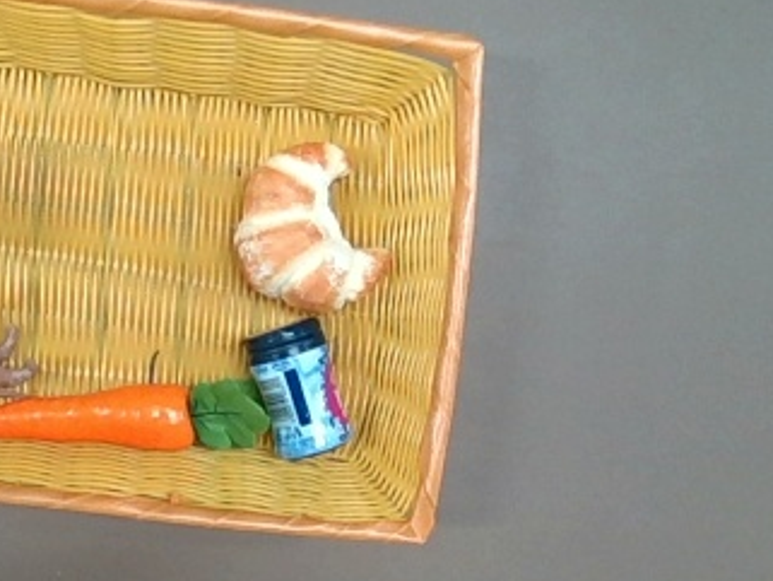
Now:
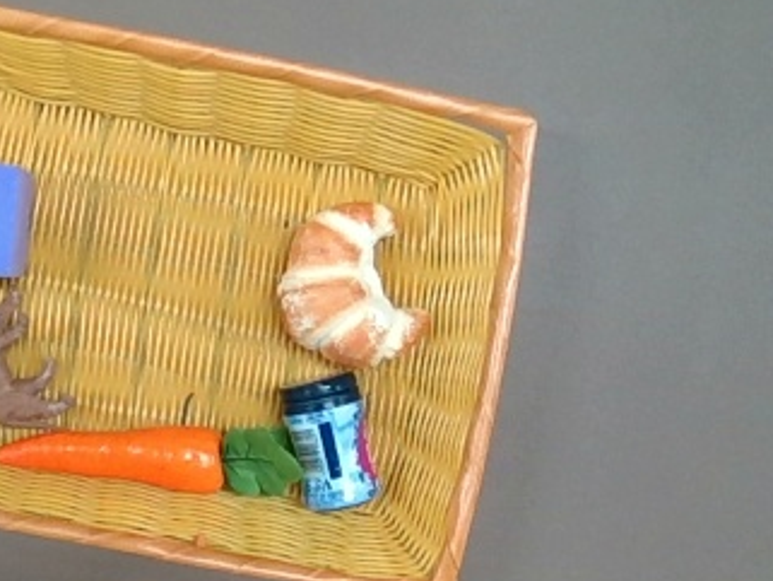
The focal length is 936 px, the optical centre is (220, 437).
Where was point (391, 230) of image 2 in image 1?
[345, 169]
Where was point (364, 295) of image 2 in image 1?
[321, 237]
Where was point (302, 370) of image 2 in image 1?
[266, 319]
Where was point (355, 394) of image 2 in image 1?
[319, 338]
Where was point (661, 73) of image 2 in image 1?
out of view
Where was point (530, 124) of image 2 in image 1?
[476, 48]
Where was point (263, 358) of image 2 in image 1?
[226, 309]
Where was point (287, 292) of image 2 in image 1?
[243, 241]
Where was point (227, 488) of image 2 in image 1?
[198, 443]
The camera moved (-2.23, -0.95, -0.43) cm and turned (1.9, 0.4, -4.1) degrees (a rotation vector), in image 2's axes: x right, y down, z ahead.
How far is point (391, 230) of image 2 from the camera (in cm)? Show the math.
Same point in image 1: (345, 169)
Lens distortion: small
Without the rotation = (345, 169) rotated by (-1.9, -0.4, 4.1) degrees = (355, 212)
Disparity in x = 355 - 391 = -36 px
Pixels from centre = 355 - 220 = 135 px
Depth = (focal length * move right - pixels from centre * move ahead) / disparity = (936 * (-2.23) - 135 * (-0.43)) / (-36) = (-2087.28 - (-58.05)) / (-36) = -2029.23 / (-36) = 56.4 cm
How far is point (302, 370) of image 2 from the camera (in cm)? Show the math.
Same point in image 1: (266, 319)
Lens distortion: small
Without the rotation = (266, 319) rotated by (-1.9, -0.4, 4.1) degrees = (266, 354)
Disparity in x = 266 - 302 = -36 px
Pixels from centre = 266 - 220 = 46 px
Depth = (focal length * move right - pixels from centre * move ahead) / disparity = (936 * (-2.23) - 46 * (-0.43)) / (-36) = (-2087.28 - (-19.78)) / (-36) = -2067.5 / (-36) = 57.4 cm
